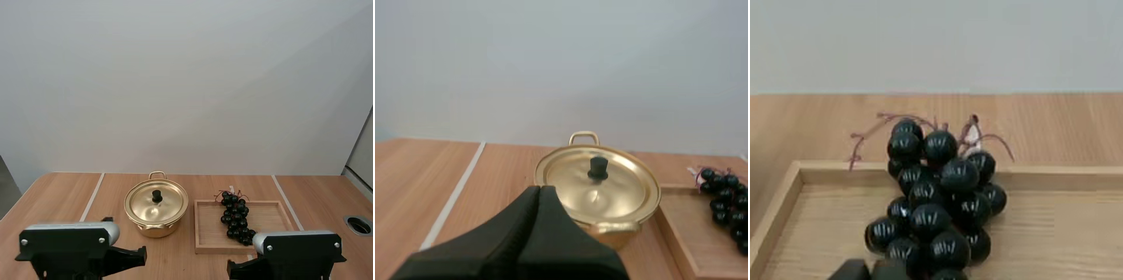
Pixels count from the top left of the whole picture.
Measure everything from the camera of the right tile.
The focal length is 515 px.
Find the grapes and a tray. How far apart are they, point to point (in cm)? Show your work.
Grapes: pixel (938, 226), depth ≈ 26.4 cm
Tray: pixel (1100, 259), depth ≈ 30.1 cm
Difference in the image plane ≈ 9.9 cm
Depth difference = 30.1 − 26.4 = 3.7 cm
Distance = √(difference in the image plane² + depth difference²) = √(9.9² + 3.7²) = 10.6 cm
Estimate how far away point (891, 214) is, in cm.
28.6
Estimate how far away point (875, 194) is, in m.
0.360
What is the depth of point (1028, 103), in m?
0.471
